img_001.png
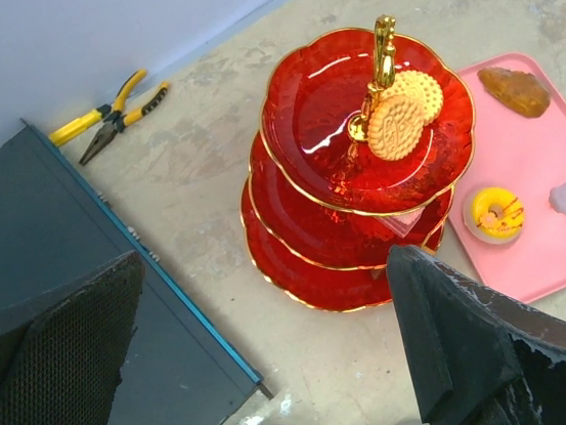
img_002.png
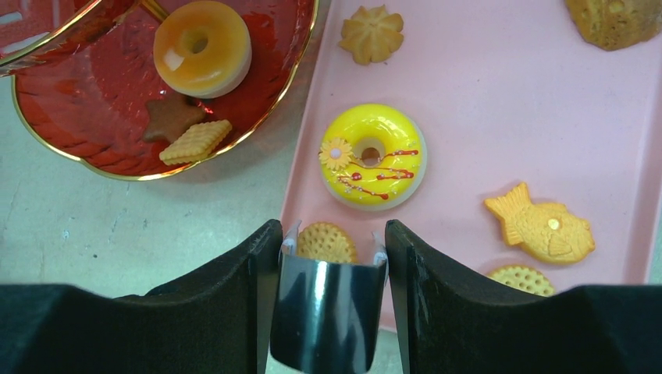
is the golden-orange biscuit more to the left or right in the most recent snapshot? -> right
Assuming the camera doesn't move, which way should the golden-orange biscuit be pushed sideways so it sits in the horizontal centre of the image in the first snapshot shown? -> left
